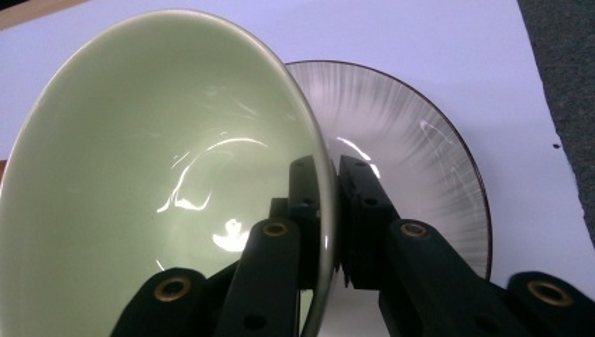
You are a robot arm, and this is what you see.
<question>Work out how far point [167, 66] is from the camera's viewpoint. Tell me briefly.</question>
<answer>Approximately 138mm.</answer>
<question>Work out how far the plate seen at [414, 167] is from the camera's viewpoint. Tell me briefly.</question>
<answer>Approximately 152mm.</answer>
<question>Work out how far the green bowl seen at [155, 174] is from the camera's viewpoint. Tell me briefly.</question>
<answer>Approximately 178mm.</answer>
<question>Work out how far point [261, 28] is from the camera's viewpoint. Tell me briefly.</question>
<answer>Approximately 255mm.</answer>
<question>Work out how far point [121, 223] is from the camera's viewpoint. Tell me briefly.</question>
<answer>Approximately 173mm.</answer>
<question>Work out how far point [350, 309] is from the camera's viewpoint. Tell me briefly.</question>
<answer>Approximately 147mm.</answer>
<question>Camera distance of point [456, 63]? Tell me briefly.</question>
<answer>Close to 183mm.</answer>
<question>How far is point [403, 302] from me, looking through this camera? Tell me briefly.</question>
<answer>63mm from the camera.</answer>
